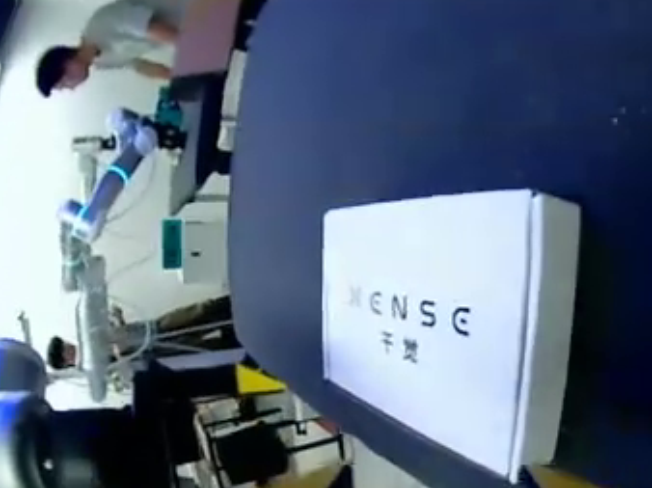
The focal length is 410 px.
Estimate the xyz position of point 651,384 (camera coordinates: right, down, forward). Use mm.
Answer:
(145, 60, 130)

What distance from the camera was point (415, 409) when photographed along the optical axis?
0.748 ft

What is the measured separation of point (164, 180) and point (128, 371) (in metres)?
1.80

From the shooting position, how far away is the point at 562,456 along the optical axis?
170 millimetres

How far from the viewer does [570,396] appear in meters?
0.17

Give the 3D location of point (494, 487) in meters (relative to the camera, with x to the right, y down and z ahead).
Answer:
(0.104, 0.158, 0.211)

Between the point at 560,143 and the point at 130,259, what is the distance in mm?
3280

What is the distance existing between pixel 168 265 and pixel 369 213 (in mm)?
2775

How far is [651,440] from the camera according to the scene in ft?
0.41

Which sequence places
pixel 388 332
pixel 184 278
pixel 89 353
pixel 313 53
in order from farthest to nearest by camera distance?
pixel 184 278, pixel 89 353, pixel 313 53, pixel 388 332

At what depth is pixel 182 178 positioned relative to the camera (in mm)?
1689

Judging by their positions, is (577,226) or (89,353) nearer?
(577,226)

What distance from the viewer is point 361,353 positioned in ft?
0.93

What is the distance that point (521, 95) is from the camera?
206 mm

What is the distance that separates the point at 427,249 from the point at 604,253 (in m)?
0.10

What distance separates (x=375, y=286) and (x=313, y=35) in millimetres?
379

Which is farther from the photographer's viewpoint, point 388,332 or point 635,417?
point 388,332

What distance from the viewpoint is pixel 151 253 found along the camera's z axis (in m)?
3.06

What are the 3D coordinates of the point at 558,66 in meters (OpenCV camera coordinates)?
(0.119, -0.105, 0.183)

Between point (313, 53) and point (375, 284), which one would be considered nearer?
point (375, 284)

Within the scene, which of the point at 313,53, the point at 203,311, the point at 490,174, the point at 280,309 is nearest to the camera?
the point at 490,174

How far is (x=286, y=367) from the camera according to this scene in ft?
1.75

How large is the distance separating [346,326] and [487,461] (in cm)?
15.3
